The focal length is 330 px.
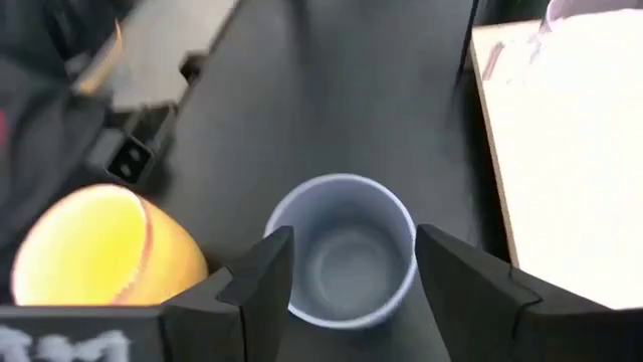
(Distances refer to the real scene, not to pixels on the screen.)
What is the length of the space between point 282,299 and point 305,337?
0.17 meters

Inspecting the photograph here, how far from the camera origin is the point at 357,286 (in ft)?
0.82

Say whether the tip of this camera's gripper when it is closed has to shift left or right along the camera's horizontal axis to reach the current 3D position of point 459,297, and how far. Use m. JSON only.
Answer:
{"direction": "right", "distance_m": 0.022}

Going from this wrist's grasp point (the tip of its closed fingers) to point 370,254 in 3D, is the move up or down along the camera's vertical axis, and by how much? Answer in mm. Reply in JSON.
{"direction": "down", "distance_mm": 38}

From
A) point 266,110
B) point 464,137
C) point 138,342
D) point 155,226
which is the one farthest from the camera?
point 266,110

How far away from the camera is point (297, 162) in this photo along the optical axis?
0.31 meters

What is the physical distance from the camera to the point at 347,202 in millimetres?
230

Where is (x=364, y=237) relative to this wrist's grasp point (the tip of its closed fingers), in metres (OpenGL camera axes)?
(0.024, -0.025, -0.157)

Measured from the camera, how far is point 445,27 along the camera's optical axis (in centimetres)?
34.8

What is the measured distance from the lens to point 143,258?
18.4 centimetres

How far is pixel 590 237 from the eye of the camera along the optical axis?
7.89 inches

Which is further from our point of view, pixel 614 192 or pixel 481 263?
pixel 614 192

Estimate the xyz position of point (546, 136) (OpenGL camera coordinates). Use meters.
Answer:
(0.161, 0.034, -0.232)

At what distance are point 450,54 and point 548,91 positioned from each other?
113 millimetres

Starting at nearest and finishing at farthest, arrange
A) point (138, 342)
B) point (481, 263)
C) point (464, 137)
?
point (138, 342), point (481, 263), point (464, 137)

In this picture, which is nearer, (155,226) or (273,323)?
(273,323)

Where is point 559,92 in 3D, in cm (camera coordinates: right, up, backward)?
(17.8, 6.9, -24.3)

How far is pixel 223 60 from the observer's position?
0.39 metres

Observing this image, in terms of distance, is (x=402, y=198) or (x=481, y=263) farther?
(x=402, y=198)

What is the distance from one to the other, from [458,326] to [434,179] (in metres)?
0.21

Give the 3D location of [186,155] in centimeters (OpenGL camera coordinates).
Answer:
(-14.2, 3.0, -34.0)

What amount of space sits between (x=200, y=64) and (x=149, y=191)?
16.6cm

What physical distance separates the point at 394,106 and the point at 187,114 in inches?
8.90

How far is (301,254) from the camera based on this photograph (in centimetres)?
25.3

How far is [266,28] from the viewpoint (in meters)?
0.40

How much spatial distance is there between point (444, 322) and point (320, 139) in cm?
24.9

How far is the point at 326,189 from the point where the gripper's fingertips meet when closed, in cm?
9.6
